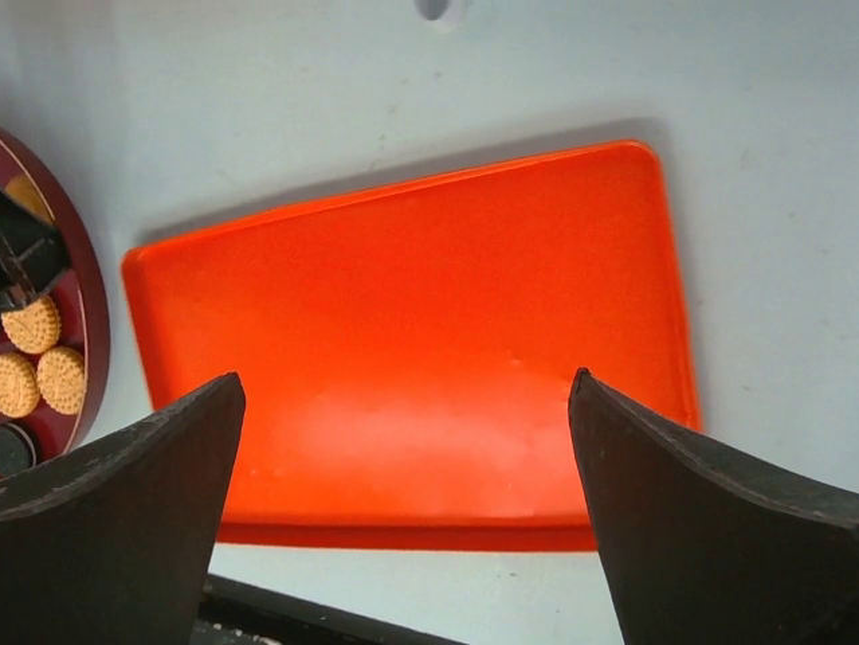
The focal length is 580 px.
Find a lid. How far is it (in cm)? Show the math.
Pixel: (414, 309)
Edge pixels: (385, 187), (455, 550)
Apparent size = √((455 - 385)² + (550 - 187)²) = 370 px
Physical size ≈ 21.1 cm
Distance from the camera = focal length · physical size / apparent size = 580 · 21.1 / 370 = 33.1 cm
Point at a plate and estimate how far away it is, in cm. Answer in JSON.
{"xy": [91, 336], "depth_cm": 38.0}
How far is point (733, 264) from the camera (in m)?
0.27
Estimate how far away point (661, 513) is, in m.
0.10
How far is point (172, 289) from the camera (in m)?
0.37
